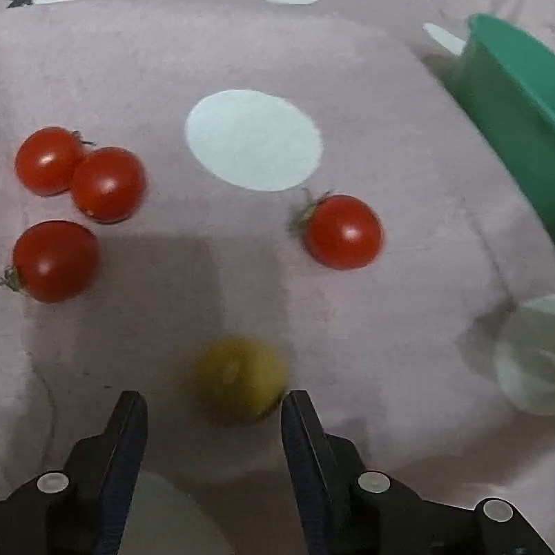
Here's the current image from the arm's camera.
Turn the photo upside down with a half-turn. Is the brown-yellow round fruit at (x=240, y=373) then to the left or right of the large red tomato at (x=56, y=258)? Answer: Left.
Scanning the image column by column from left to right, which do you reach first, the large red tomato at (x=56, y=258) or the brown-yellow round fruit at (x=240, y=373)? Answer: The large red tomato.
